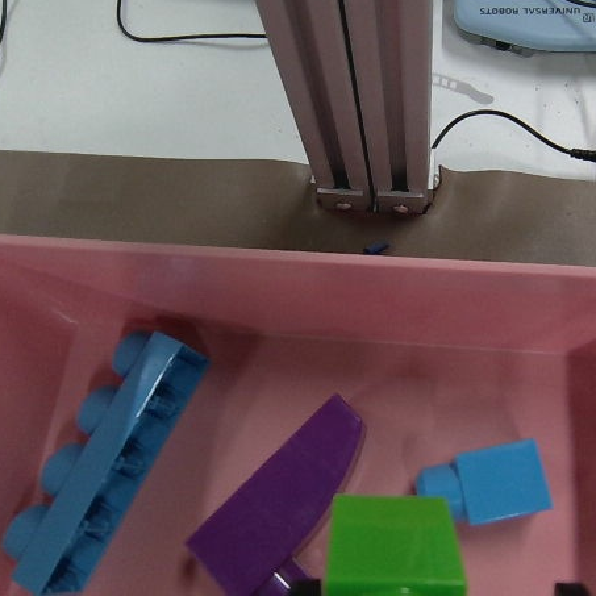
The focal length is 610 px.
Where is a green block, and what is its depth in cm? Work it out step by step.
Pixel: (397, 545)
Edges: (328, 545), (458, 545)
Size in pixels = 458 - 328 = 130 px
Real size ~ 3.0 cm
Distance from the camera = focal length * real size / size in pixels = 610 * 3.0 / 130 = 14.1 cm
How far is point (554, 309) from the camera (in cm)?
26.7
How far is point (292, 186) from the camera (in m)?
0.369
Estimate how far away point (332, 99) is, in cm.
26.1
